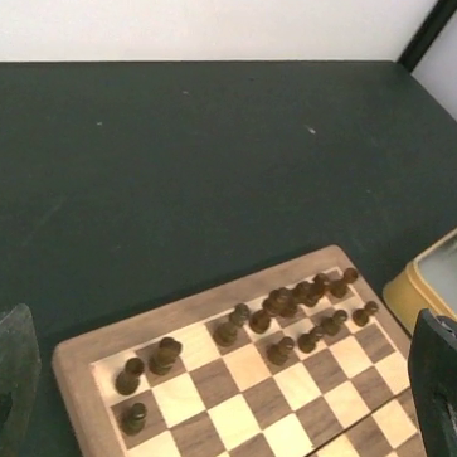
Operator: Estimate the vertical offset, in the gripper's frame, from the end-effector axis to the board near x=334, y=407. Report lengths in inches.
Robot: The up/down offset of the board near x=334, y=407 from the tool axis, in the gripper's frame, is 10.2 inches down.
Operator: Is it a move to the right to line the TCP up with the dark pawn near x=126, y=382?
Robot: No.
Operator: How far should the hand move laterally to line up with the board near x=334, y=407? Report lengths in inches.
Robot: From here, 3.3 inches to the right.
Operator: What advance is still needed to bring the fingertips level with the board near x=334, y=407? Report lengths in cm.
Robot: The board near x=334, y=407: 19.4 centimeters.
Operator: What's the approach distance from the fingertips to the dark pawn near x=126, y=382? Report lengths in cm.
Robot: Approximately 16.6 centimeters.
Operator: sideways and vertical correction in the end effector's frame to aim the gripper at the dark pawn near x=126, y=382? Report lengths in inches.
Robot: You'd move 2.7 inches to the left and 8.0 inches down.
